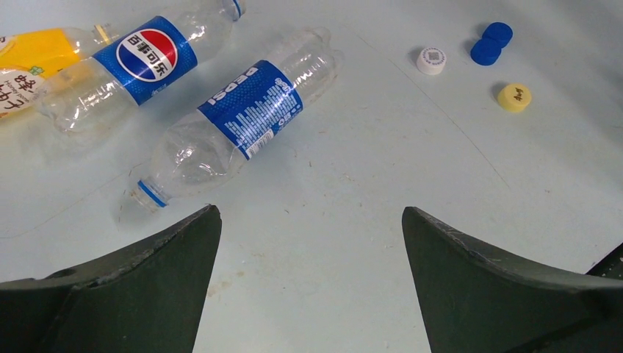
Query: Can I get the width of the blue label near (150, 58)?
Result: 7.5cm
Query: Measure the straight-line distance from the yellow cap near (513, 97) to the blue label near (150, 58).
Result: 36.7cm
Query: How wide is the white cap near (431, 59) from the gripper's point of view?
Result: 2.9cm
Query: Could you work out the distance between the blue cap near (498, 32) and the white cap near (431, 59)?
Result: 8.9cm
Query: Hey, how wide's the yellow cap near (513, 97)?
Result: 3.2cm
